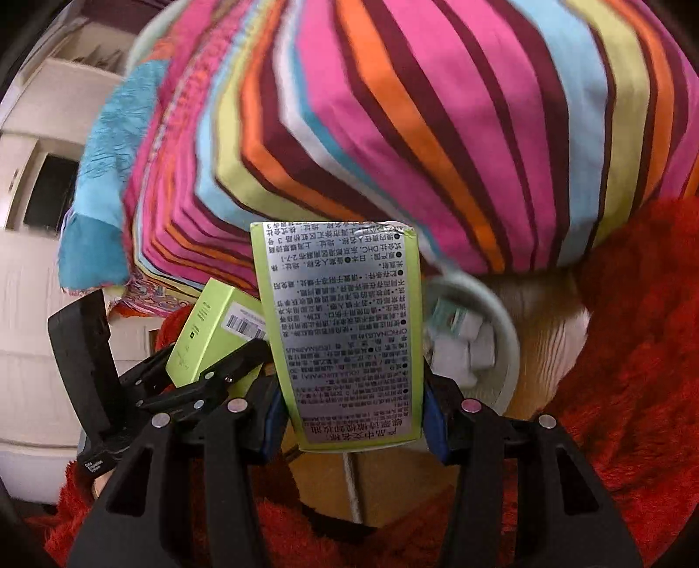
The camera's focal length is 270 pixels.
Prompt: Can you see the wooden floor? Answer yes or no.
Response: yes

